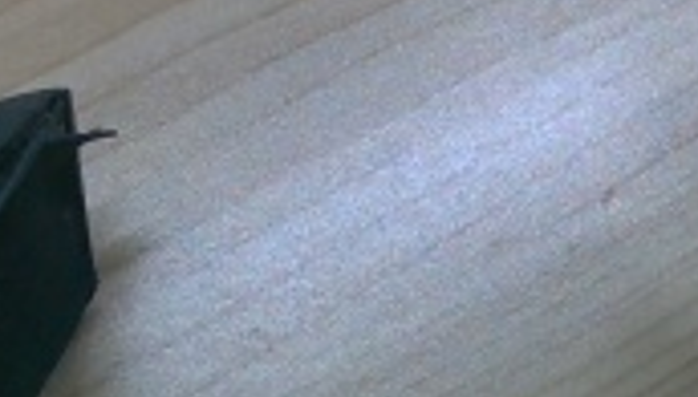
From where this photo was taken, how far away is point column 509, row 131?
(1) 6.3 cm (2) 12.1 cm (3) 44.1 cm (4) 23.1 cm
2

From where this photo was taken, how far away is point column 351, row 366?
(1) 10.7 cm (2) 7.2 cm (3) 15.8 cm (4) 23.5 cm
1

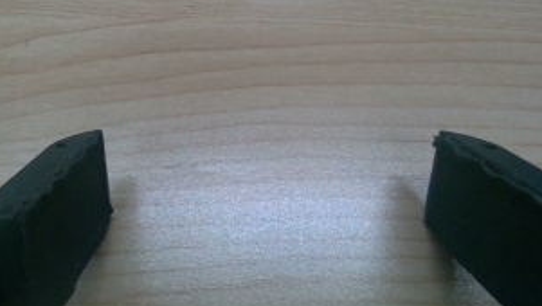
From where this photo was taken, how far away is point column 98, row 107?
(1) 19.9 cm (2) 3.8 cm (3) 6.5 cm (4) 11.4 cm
4

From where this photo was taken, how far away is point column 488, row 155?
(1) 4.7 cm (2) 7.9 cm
2

